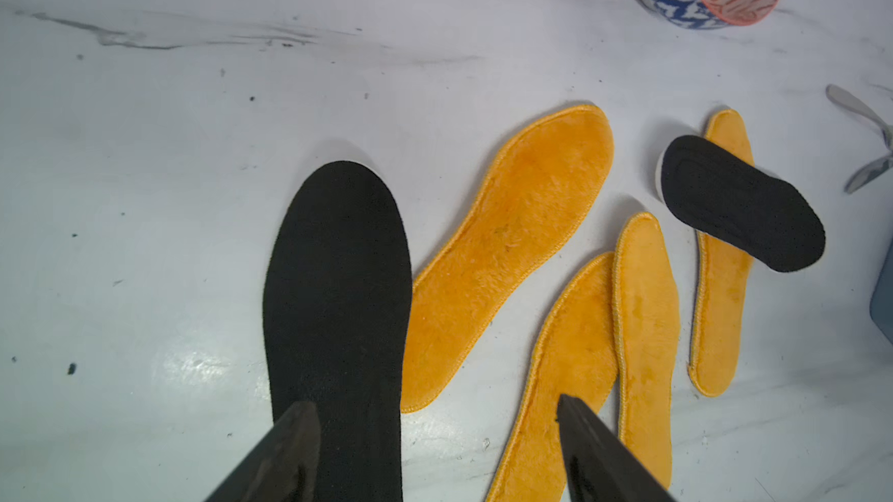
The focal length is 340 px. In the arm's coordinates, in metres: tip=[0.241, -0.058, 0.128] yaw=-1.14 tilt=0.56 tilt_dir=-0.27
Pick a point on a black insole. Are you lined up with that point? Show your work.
Black insole: pixel (338, 278)
Spot straight below the gripper: (356, 305)
Offset right in the picture: about -0.009 m
Offset up in the picture: about 0.015 m
Picture right, in the arm's axes = (cos(yaw), sin(yaw)) = (cos(-1.14), sin(-1.14)) = (0.418, -0.909)
Picture up, in the arm's axes = (-sin(yaw), cos(yaw)) = (0.909, 0.418)
Move = offset right * picture right + offset up * picture up = -0.009 * (0.418, -0.909) + 0.015 * (0.909, 0.418) = (0.010, 0.014) m
Goal = tip + move = (0.241, -0.058) + (0.010, 0.014) = (0.251, -0.044) m
Length of the move = sqrt(0.010^2 + 0.014^2) = 0.017 m
Lined up (within 0.02 m)? 0.017 < 0.02, so yes
